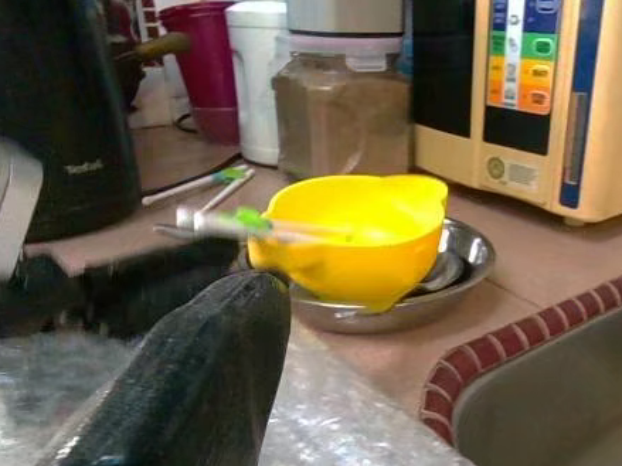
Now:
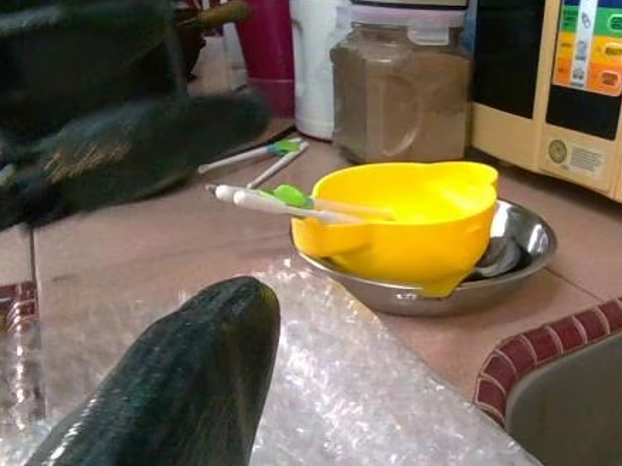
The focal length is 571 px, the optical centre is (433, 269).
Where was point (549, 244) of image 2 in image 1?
[488, 256]
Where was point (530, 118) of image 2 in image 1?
[468, 137]
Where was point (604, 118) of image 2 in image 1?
[536, 135]
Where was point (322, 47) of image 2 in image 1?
[263, 76]
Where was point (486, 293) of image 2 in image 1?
[431, 307]
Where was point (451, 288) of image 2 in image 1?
[391, 304]
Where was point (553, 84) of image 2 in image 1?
[487, 104]
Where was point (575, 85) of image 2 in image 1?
[508, 105]
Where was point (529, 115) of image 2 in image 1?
[467, 134]
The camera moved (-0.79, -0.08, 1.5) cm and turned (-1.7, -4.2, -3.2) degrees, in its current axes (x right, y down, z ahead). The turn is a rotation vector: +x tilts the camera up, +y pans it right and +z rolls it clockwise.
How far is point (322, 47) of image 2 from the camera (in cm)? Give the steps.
Match in image 1: (263, 76)
Lens distortion: small
Corrected for the turn = (263, 76) rotated by (1.7, 4.2, 3.2) degrees = (317, 53)
Parallax in y = 53 - 47 = 6 px, too small to triangulate
Depth by eye ~ 58.7 cm
